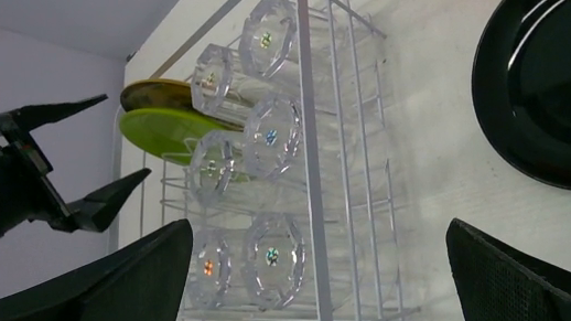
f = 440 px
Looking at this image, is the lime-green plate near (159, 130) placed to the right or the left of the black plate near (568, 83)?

left

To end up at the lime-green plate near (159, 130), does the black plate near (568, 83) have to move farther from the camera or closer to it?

farther

